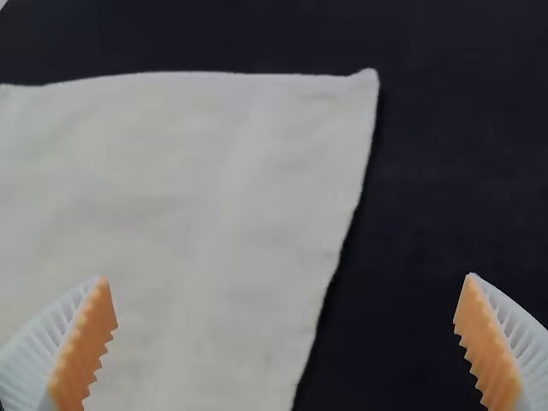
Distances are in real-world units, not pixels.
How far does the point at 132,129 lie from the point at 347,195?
17.8 cm

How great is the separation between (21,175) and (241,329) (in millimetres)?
252

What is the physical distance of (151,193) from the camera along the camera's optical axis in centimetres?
30.5

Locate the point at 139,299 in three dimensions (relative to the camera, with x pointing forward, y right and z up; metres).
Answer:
(0.268, -0.084, -0.050)

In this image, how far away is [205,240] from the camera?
276mm

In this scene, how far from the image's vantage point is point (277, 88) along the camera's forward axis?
31.8 cm

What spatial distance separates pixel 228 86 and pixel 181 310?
6.60 inches

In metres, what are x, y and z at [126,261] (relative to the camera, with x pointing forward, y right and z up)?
(0.284, -0.097, -0.029)

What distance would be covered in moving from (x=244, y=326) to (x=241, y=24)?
0.835 ft

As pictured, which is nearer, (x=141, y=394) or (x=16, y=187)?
(x=141, y=394)

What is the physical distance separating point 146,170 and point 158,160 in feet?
0.04

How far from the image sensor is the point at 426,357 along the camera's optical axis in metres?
0.21

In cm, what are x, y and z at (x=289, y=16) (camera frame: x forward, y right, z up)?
(35.6, 0.8, 16.3)

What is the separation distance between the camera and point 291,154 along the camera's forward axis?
0.943 ft

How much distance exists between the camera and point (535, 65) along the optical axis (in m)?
0.27

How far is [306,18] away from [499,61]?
158 millimetres

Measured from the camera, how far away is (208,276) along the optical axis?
0.26 m

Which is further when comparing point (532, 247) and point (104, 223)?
point (104, 223)

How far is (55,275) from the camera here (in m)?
0.29

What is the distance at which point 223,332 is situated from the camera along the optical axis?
0.25 m
